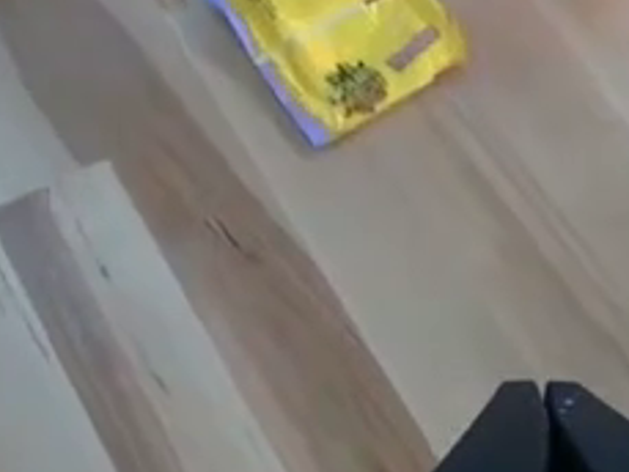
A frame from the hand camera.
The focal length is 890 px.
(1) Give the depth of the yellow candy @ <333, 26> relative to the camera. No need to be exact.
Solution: I'd say 0.35 m.
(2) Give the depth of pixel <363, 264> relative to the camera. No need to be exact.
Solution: I'd say 0.32 m.
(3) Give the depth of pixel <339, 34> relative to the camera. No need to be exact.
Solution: I'd say 0.35 m.
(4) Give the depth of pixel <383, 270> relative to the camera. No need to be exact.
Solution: I'd say 0.31 m.
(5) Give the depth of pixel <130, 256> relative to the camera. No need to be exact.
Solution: I'd say 0.32 m.
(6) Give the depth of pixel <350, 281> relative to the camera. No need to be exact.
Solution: I'd say 0.31 m.
